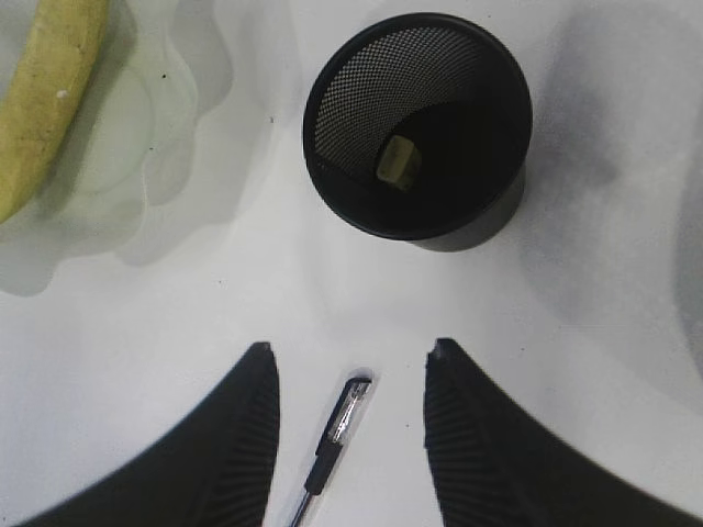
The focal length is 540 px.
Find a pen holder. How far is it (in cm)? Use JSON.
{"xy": [419, 123], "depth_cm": 28.7}
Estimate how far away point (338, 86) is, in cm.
21.1
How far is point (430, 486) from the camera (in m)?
0.28
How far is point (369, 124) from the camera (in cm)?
25.8
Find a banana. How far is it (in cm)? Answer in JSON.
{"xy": [40, 103], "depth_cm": 33.4}
